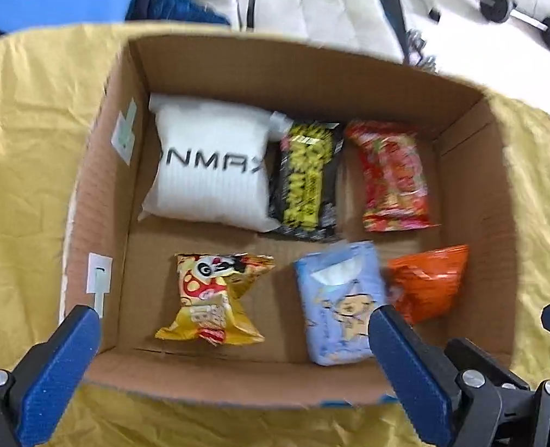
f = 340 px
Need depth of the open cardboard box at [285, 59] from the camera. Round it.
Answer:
It's 25 cm away.
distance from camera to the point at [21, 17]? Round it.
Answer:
The camera is 34 cm from the point at [21, 17].
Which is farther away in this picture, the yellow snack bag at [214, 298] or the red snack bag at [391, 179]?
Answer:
I'd go with the red snack bag.
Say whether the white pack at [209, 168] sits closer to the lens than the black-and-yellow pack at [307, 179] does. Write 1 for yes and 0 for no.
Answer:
1
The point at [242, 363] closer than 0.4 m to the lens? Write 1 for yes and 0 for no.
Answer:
1
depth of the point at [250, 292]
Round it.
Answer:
Roughly 29 cm.
